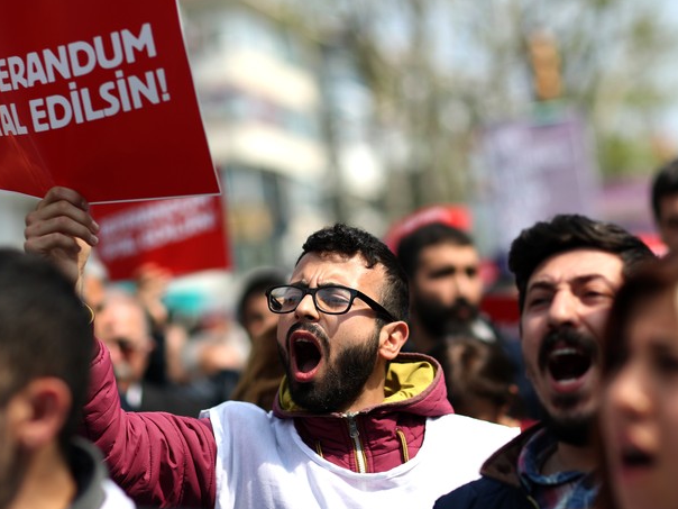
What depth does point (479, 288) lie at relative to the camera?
5.92 meters

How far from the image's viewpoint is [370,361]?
3538mm

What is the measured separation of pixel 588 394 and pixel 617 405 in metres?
0.92

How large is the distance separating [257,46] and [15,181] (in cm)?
4828

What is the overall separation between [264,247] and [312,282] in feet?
144

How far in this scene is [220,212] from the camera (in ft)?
25.9

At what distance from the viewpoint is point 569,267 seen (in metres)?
2.95

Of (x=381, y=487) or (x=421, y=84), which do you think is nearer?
(x=381, y=487)

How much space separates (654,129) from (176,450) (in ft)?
119

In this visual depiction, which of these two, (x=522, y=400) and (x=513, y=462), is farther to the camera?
(x=522, y=400)

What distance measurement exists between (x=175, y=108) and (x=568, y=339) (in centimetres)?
116

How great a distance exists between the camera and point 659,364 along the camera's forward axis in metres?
1.86

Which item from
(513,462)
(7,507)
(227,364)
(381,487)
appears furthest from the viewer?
(227,364)

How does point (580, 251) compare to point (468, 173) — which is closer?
point (580, 251)

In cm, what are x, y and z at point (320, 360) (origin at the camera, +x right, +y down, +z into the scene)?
(-6, 31, 350)

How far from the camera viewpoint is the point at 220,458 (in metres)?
3.39

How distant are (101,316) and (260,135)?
4456 cm

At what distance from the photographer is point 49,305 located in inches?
81.0

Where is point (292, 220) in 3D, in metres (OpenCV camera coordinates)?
(-2.08, -1.50, 52.49)

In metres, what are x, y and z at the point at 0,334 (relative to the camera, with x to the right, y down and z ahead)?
(-0.56, 0.13, 1.97)

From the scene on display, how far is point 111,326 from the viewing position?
5736 mm

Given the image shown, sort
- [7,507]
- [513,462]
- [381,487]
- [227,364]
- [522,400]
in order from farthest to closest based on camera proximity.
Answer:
[227,364] > [522,400] > [381,487] > [513,462] > [7,507]

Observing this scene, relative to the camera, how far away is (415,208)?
24.4 meters
